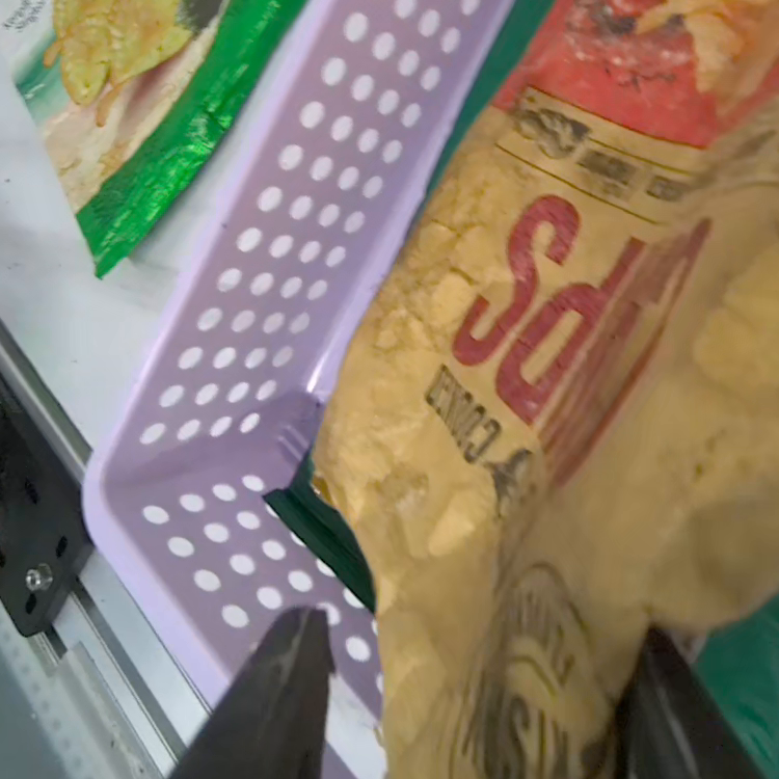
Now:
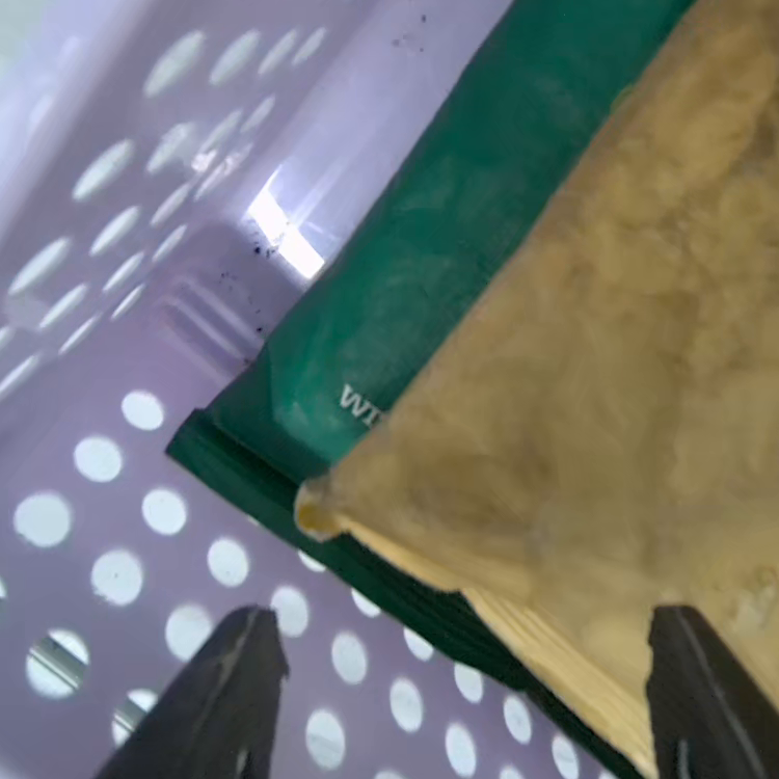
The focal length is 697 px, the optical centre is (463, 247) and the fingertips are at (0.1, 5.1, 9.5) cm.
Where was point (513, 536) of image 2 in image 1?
[350, 483]
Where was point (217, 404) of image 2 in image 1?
[291, 483]
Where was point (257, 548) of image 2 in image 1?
[288, 549]
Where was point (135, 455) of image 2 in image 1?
[242, 496]
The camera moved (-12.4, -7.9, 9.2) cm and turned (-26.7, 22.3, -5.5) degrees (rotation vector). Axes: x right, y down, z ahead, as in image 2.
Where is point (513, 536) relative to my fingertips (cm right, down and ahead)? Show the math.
Match in image 1: (350, 483)
Lens distortion: small
With the camera's turn undone = (350, 483) rotated by (26.7, -22.3, 5.5) degrees = (35, 128)
Shift in x = 35 - 513 = -478 px
Pixels from centre = 35 - 463 = -428 px
Depth = (focal length · move right - pixels from centre · move ahead) / shift = (697 · (-12.4) - (-428) · 9.2) / (-478) = (-8642.8 - (-3937.6)) / (-478) = -4705.2 / (-478) = 9.8 cm
Right of the camera ≈ 0.7 cm
Down from the camera ≈ 3.8 cm
From the fingertips = (right, down, depth) - fingertips = (0.7, 3.8, 9.8) - (0.1, 5.1, 9.5) = (0.6, -1.3, 0.3) cm
Would the fingertips close on that exact spot? maybe
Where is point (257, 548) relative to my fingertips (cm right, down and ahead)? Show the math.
Match in image 1: (288, 549)
Lens distortion: small
With the camera's turn undone = (288, 549) rotated by (26.7, -22.3, 5.5) degrees = (-39, 193)
Shift in y = 193 - 548 = -355 px
Pixels from centre = 193 - 247 = -54 px
Depth = (focal length · move down - pixels from centre · move ahead) / shift = (697 · (-7.9) - (-54) · 9.2) / (-355) = (-5506.3 - (-496.8)) / (-355) = -5009.5 / (-355) = 14.1 cm
Right of the camera ≈ -4.2 cm
Down from the camera ≈ 5.7 cm
From the fingertips = (right, down, depth) - fingertips = (-4.2, 5.7, 14.1) - (0.1, 5.1, 9.5) = (-4.3, 0.6, 4.6) cm
Would the fingertips close on that exact spot? no
